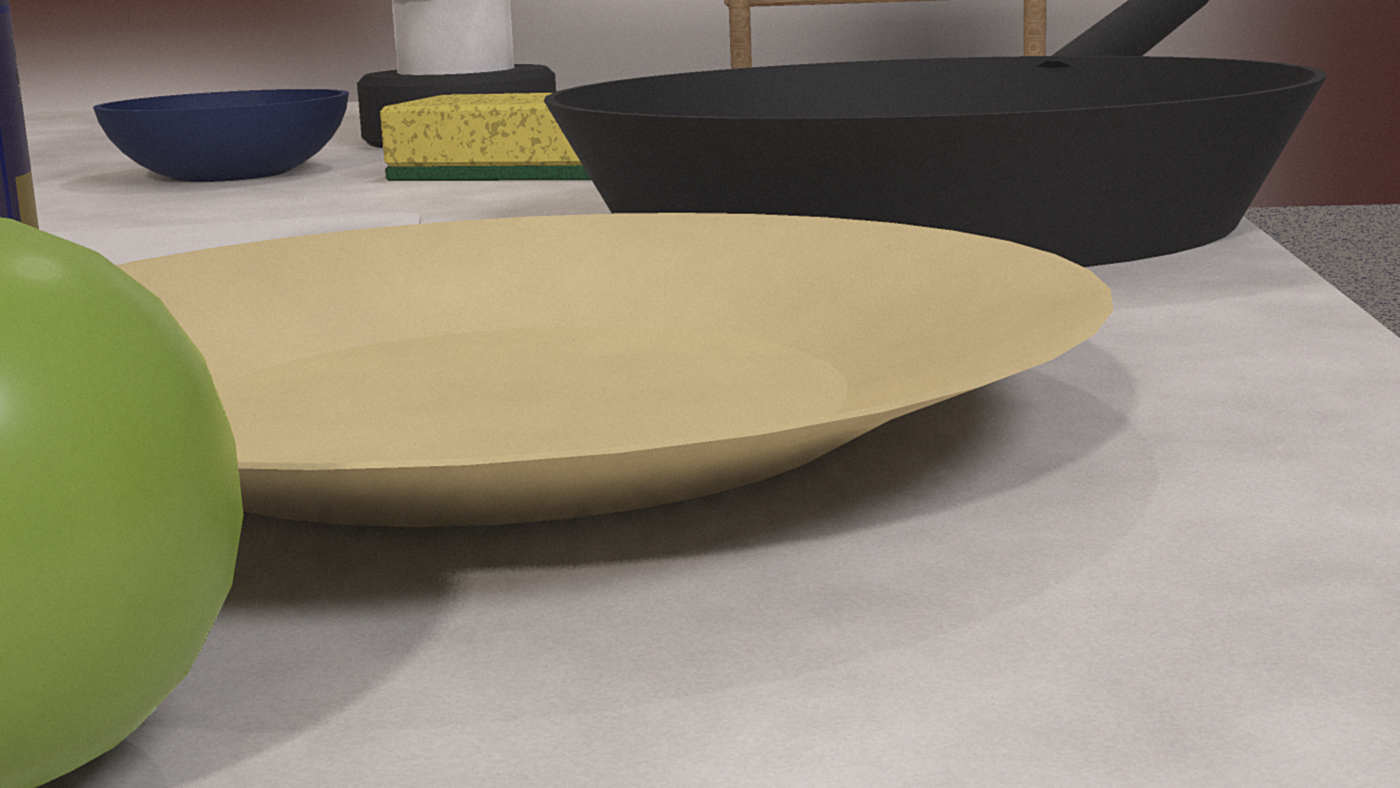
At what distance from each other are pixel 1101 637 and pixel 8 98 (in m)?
0.26

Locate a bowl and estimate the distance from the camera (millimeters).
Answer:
[224, 131], 727 millimeters

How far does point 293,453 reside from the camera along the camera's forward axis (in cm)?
30.3

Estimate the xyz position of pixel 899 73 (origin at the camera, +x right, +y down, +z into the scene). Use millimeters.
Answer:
(76, -122, 664)

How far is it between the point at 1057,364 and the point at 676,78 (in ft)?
0.99

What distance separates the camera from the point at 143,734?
205 millimetres

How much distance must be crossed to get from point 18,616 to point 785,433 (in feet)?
0.35

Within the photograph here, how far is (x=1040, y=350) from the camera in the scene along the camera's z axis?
0.28 m

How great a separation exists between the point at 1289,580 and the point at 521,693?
0.11 metres

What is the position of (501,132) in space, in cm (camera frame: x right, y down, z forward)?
(-8.1, -10.7, 71.4)

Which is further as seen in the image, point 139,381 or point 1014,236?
point 1014,236

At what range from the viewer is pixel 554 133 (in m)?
0.71

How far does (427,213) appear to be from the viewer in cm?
63.3

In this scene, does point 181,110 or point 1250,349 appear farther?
point 181,110

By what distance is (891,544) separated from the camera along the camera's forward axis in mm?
260

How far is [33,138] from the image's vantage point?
1010 millimetres

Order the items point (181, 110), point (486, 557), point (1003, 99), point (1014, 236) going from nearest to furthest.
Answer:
point (486, 557), point (1014, 236), point (1003, 99), point (181, 110)

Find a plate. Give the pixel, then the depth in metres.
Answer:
(594, 354), 0.370 metres

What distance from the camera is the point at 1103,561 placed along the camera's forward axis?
25.0 cm
